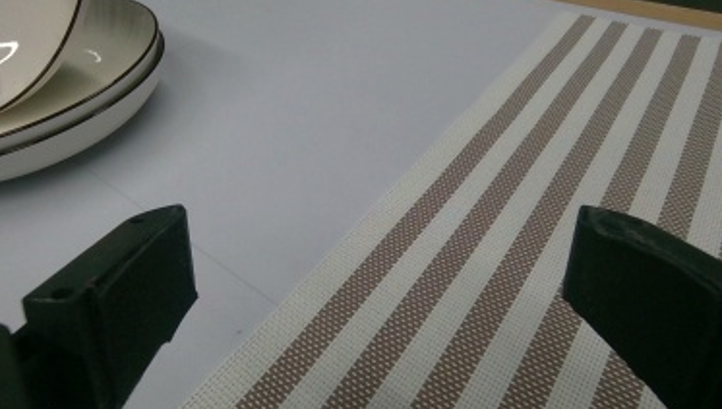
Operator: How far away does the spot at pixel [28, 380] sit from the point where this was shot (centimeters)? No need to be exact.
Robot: Approximately 5 cm
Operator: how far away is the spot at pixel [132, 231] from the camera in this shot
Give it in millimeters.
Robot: Approximately 79 mm
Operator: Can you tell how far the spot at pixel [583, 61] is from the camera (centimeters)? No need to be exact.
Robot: Approximately 28 cm
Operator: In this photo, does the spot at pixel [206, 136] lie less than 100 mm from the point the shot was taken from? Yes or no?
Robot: No
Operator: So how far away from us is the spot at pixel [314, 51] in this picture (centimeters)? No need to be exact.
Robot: Approximately 30 cm
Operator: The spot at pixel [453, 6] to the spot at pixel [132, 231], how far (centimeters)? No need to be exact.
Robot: Approximately 34 cm
